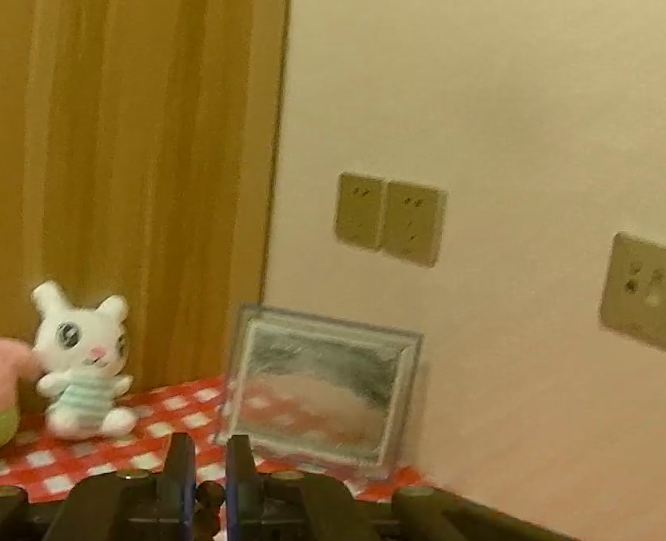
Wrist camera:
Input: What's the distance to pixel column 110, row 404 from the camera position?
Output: About 650 mm
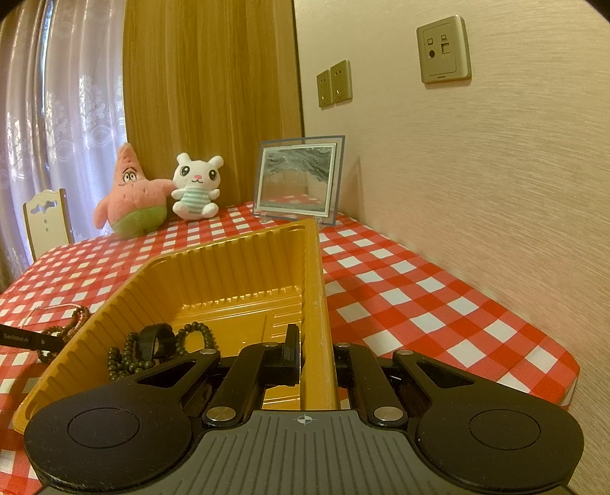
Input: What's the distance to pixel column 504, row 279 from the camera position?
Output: About 251 mm
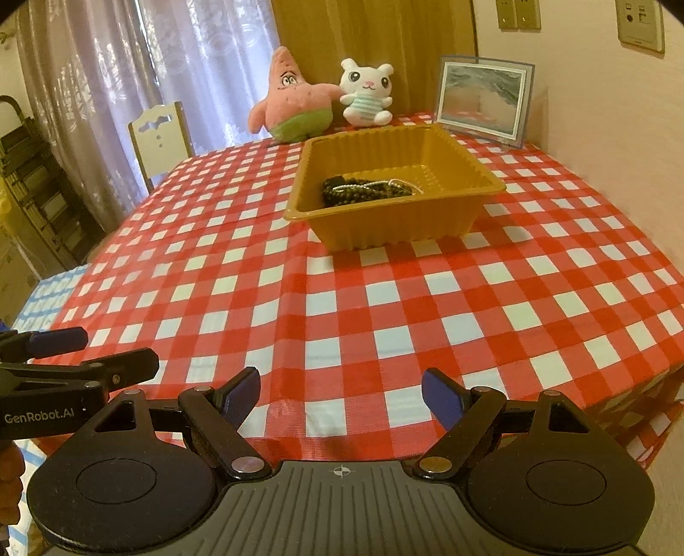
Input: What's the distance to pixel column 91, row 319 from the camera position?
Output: About 320 mm
